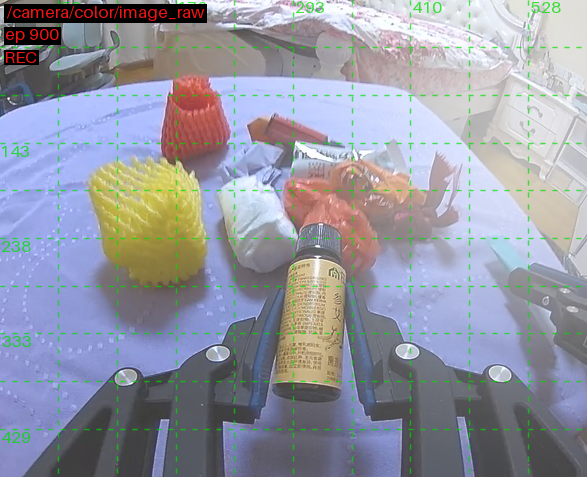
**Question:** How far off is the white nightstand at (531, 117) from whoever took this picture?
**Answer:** Approximately 1404 millimetres.

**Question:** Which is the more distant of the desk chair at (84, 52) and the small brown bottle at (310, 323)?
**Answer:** Farther: the desk chair

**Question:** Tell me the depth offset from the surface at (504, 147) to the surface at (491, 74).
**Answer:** About -490 millimetres.

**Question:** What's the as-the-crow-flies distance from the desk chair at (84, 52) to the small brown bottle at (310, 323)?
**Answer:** Around 2634 millimetres.

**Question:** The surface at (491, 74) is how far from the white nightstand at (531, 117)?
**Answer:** roughly 460 millimetres

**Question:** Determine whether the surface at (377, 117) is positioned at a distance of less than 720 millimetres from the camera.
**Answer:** yes

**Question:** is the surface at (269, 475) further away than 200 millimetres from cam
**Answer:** no

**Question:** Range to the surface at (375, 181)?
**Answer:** The camera is 198 millimetres from the surface at (375, 181).

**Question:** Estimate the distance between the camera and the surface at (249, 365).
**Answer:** About 76 millimetres from the camera.

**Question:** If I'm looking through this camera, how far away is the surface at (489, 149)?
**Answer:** Approximately 1682 millimetres.

